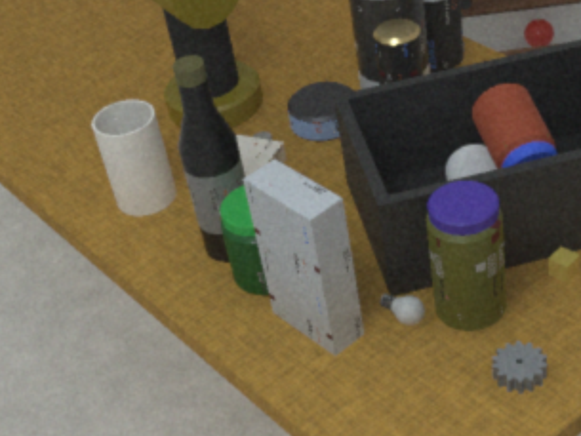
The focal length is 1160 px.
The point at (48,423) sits 2.23 meters from the camera.
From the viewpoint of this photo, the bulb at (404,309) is 1.12 meters away.
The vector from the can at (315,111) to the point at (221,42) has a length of 0.14 meters.
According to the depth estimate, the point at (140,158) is 1.29 meters from the camera.
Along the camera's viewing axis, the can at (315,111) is 1.39 meters out.
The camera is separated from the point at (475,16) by 2.47 meters.
